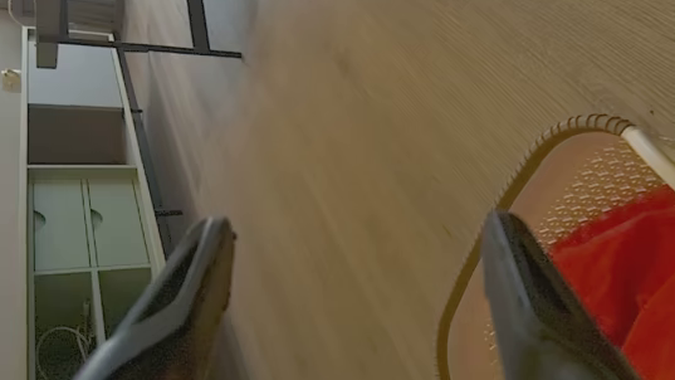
**Question:** distance point x=142, y=105 and the low cabinet @ x=88, y=235
Round it.
**Answer:** About 123 centimeters.

**Question:** What's the depth to the low cabinet @ x=88, y=235? Round it.
**Answer:** About 172 centimeters.

**Question:** In this image, is point x=596, y=262 over 60 centimeters away from the camera?
**Answer:** No.

**Question:** So how far is point x=189, y=204 from point x=58, y=167? Round it.
**Answer:** About 40 centimeters.

**Question:** Please determine whether point x=469, y=137 is closer to the camera than point x=58, y=167.
**Answer:** Yes.

**Question:** Tell me the distance from the viewpoint to point x=189, y=204. Round it.
**Answer:** About 203 centimeters.

